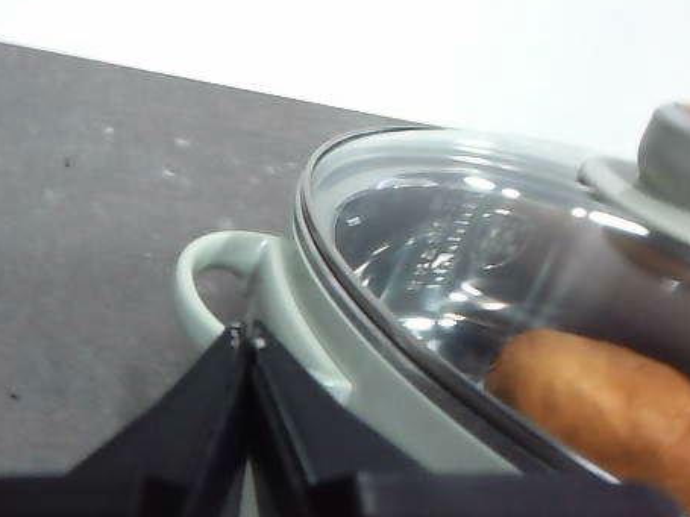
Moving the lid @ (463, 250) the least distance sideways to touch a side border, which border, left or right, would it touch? right
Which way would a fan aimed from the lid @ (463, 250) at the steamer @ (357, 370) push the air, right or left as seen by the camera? left
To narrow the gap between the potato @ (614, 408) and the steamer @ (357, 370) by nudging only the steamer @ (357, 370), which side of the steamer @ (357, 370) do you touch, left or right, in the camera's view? left
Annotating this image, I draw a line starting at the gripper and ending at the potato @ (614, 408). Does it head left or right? right
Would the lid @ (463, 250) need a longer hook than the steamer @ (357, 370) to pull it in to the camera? yes
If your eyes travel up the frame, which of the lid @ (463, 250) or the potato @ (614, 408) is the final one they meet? the lid
